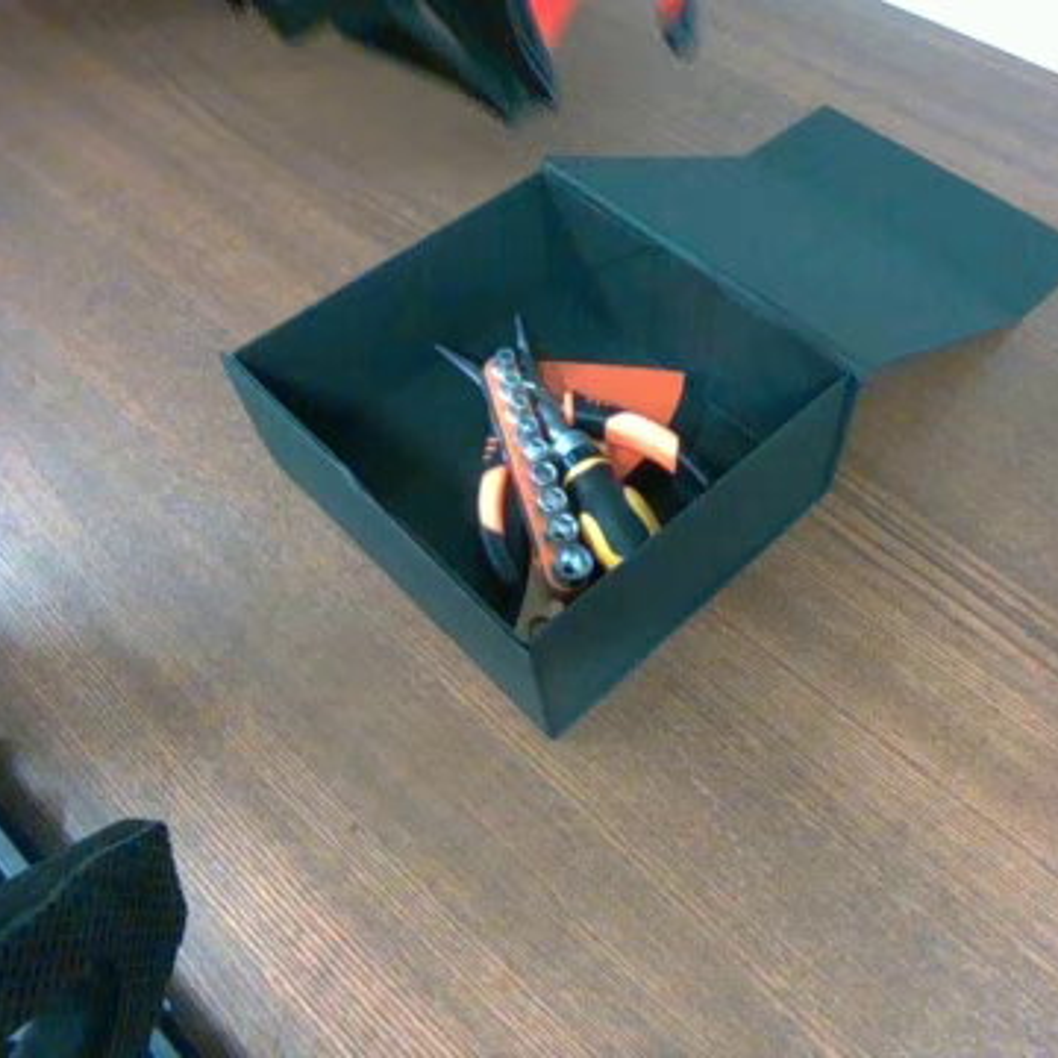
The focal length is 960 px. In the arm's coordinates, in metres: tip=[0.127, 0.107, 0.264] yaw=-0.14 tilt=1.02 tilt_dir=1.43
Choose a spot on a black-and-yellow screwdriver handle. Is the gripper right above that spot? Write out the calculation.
Black-and-yellow screwdriver handle: pixel (618, 515)
Spot straight below the gripper: below the image
Error right in the image ≈ -0.009 m
Error up in the image ≈ 0.203 m
Image right, in the arm's axes = (cos(yaw), sin(yaw)) = (cos(-0.14), sin(-0.14)) = (0.990, -0.140)
Image up, in the arm's axes = (-sin(yaw), cos(yaw)) = (0.140, 0.990)
Move = error right · image right + error up · image up = -0.009 · (0.990, -0.140) + 0.203 · (0.140, 0.990) = (0.020, 0.202) m
Goal = tip + move = (0.127, 0.107) + (0.020, 0.202) = (0.147, 0.309) m
Length of the move = √(0.020² + 0.202²) = 0.203 m
Lined up (within 0.02 m)? 0.203 ≥ 0.02, so no
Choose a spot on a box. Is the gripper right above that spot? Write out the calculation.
Box: pixel (768, 268)
Spot straight below the gripper: below the image
Error right in the image ≈ 0.059 m
Error up in the image ≈ 0.326 m
Image right, in the arm's axes = (cos(yaw), sin(yaw)) = (cos(-0.14), sin(-0.14)) = (0.990, -0.140)
Image up, in the arm's axes = (-sin(yaw), cos(yaw)) = (0.140, 0.990)
Move = error right · image right + error up · image up = 0.059 · (0.990, -0.140) + 0.326 · (0.140, 0.990) = (0.104, 0.314) m
Goal = tip + move = (0.127, 0.107) + (0.104, 0.314) = (0.231, 0.421) m
Length of the move = √(0.104² + 0.314²) = 0.331 m
Lined up (within 0.02 m)? 0.331 ≥ 0.02, so no
